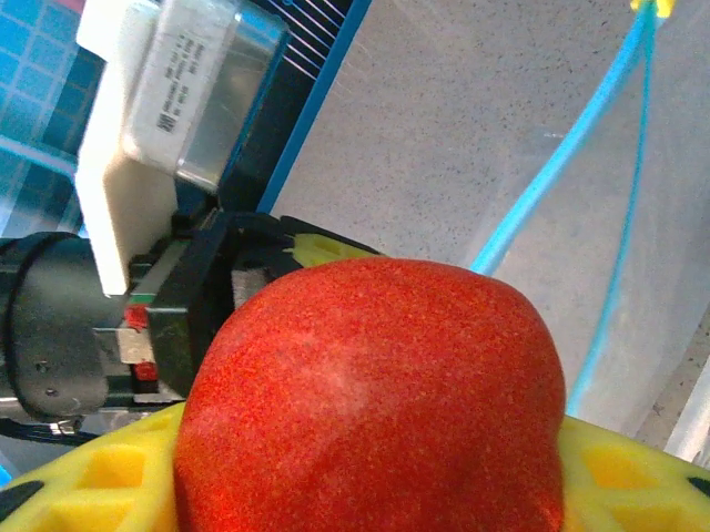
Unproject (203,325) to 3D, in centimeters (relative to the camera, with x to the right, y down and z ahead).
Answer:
(-3.6, 1.3, 10.2)

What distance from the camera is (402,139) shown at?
0.477 metres

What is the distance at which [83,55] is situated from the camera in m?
0.546

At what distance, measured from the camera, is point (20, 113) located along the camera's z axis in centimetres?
53.2

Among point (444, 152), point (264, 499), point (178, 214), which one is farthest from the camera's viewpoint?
point (444, 152)

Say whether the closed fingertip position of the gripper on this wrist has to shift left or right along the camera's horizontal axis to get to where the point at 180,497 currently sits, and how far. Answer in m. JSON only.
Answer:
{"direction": "left", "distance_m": 0.030}

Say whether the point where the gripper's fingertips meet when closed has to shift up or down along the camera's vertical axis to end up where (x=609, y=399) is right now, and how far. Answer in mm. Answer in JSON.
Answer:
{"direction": "down", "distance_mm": 41}

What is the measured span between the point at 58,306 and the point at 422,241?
0.322 meters

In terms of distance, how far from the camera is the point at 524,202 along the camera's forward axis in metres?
0.335

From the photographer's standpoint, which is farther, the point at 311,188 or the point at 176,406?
the point at 311,188

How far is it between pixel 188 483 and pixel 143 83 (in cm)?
8.1

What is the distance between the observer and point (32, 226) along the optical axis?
575 millimetres

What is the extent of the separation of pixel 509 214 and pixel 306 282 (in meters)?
0.297

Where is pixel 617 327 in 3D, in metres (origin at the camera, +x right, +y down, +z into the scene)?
(0.158, 0.035, 0.260)

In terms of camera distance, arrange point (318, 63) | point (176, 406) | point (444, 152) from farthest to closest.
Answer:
point (318, 63) > point (444, 152) > point (176, 406)

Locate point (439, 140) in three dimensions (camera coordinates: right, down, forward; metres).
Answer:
(0.083, -0.130, 0.432)

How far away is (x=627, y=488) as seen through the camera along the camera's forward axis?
6.5 cm

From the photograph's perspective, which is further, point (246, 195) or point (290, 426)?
point (246, 195)

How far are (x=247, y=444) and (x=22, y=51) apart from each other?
0.661m

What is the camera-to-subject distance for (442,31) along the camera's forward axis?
1.594 feet

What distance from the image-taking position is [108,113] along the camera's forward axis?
0.311 ft

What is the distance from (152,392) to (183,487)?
0.042m

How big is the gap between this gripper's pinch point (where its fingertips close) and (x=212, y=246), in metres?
0.066

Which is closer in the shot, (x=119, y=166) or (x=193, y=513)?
(x=193, y=513)

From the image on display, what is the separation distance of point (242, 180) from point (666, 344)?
0.610 metres

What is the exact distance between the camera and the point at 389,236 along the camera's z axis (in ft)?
1.451

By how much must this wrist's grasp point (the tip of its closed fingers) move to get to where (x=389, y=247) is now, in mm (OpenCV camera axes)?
(32, -57, 343)
